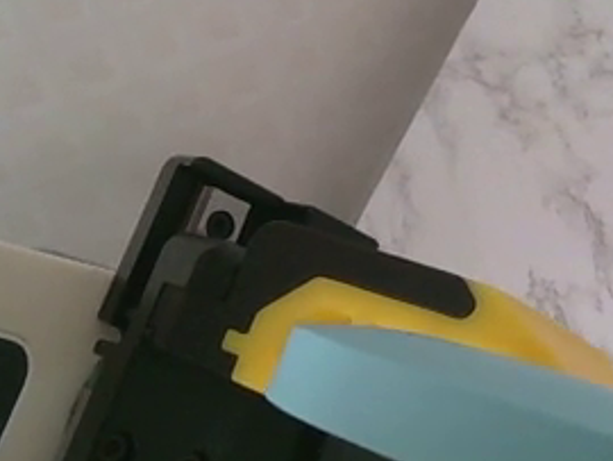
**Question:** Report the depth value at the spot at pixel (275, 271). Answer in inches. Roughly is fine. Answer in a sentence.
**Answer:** The spot at pixel (275, 271) lies at roughly 5 inches from the camera.

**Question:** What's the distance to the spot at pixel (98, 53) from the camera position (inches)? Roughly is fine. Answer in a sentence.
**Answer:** The spot at pixel (98, 53) appears at a camera distance of 26 inches.

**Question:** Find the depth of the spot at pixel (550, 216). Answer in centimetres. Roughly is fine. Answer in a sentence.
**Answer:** The distance between the lens and the spot at pixel (550, 216) is 56 centimetres.

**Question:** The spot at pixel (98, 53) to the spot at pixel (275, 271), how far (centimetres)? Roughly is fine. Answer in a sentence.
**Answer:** The real-world distance between the spot at pixel (98, 53) and the spot at pixel (275, 271) is approximately 56 centimetres.

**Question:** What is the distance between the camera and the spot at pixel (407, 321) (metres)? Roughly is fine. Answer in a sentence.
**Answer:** The spot at pixel (407, 321) lies at roughly 0.13 metres from the camera.

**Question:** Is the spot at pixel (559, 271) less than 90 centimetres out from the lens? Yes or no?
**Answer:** Yes

